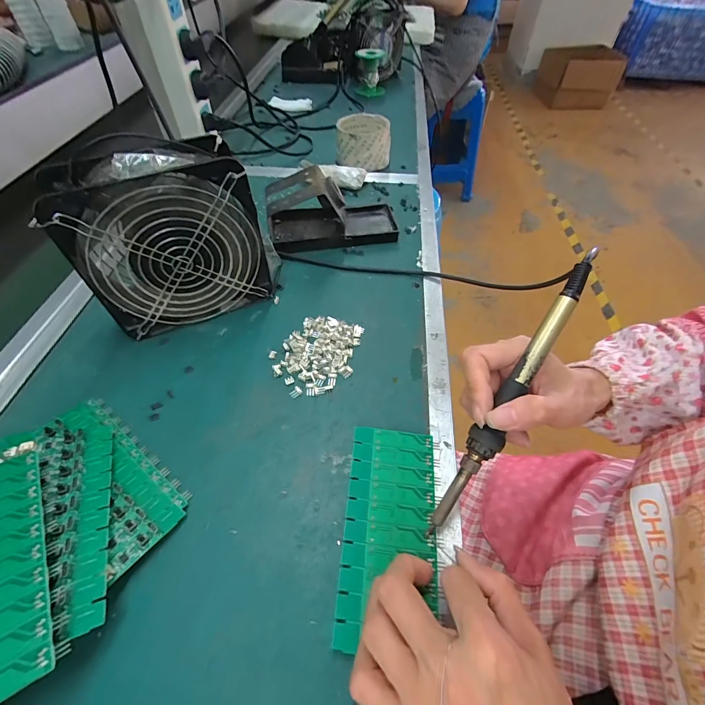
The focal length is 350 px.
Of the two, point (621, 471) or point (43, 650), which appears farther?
point (621, 471)

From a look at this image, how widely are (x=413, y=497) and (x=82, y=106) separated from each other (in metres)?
0.884

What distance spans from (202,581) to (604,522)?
331 mm

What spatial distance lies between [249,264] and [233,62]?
1.321 feet

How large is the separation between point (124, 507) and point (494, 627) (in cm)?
24.1

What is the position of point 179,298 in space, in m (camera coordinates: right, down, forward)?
(-0.165, -0.051, 0.338)

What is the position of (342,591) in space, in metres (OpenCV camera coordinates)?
(-0.006, 0.147, 0.218)

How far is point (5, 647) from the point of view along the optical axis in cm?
17.3

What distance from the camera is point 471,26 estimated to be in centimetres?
146.9

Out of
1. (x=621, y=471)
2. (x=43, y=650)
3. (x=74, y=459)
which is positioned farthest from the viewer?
(x=621, y=471)

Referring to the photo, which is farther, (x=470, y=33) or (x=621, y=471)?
(x=470, y=33)

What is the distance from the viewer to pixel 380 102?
77.4cm

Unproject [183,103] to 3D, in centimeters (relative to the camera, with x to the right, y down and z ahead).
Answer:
(-23.1, -34.0, 48.2)

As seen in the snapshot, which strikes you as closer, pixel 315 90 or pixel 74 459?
pixel 74 459

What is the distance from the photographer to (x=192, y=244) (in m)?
0.307

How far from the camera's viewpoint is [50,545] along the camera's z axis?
0.706 feet

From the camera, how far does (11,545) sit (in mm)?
205

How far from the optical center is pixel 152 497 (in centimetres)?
25.5

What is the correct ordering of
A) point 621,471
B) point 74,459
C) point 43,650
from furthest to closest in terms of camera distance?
point 621,471
point 74,459
point 43,650

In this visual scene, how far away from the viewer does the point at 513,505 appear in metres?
0.385

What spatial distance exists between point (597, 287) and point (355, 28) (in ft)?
4.654

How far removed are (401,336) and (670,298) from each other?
1790mm

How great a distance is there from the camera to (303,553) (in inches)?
9.46
